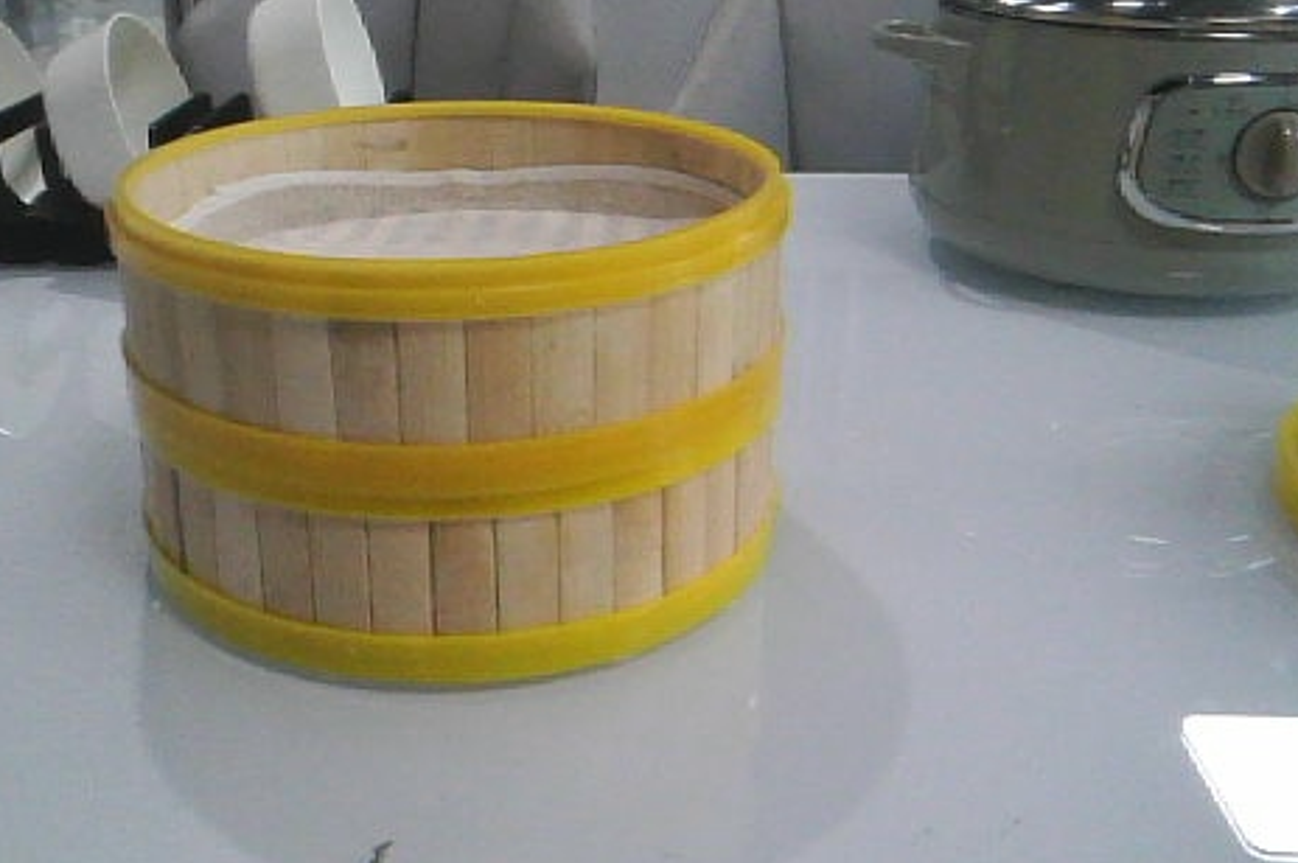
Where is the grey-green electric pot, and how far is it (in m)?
(1063, 161), 0.665 m
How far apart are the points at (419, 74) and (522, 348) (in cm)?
128.7
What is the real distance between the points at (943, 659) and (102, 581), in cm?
27.5
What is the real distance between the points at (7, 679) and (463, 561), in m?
0.14
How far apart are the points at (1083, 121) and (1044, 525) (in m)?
0.25
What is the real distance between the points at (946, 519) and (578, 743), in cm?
18.7
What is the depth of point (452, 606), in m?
0.39
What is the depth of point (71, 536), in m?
0.49
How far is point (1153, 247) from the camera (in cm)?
65.6
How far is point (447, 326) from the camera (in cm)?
35.8
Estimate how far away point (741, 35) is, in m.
1.07
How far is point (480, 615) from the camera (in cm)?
39.2
